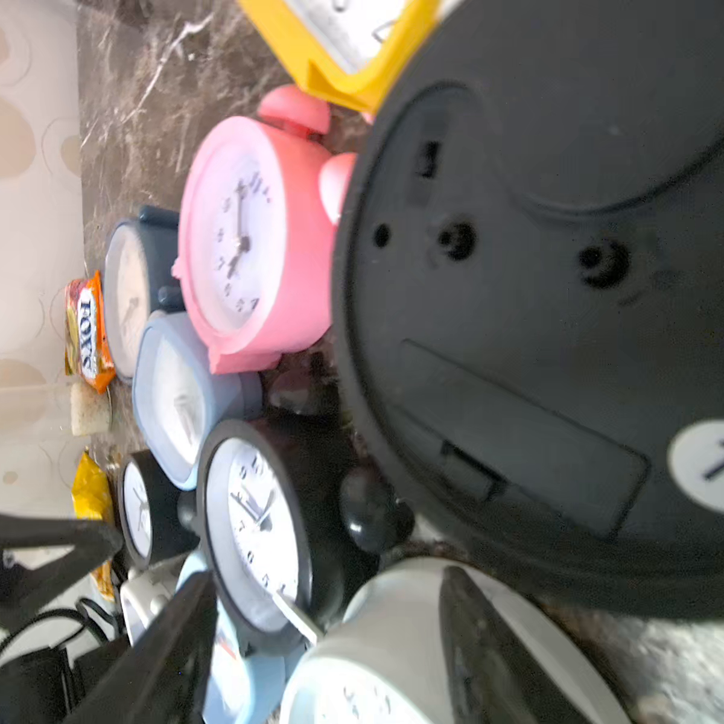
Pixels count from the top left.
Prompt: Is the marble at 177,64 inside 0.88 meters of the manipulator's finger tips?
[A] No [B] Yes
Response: B

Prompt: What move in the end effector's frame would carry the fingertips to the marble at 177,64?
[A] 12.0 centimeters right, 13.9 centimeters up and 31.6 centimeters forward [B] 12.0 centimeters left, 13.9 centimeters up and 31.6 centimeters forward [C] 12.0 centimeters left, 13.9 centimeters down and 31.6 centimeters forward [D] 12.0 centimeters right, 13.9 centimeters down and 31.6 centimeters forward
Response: B

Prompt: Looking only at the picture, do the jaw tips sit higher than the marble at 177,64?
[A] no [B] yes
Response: A

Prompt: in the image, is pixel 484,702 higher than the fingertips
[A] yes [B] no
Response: B

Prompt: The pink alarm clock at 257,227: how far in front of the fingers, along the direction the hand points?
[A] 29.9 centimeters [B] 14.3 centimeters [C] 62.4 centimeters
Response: B

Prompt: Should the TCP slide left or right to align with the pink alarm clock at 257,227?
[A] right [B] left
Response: B

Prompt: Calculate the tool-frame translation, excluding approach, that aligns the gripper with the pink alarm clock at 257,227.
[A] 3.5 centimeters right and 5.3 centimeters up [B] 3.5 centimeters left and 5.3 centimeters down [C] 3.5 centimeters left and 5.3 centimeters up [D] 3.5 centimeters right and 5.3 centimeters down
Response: C

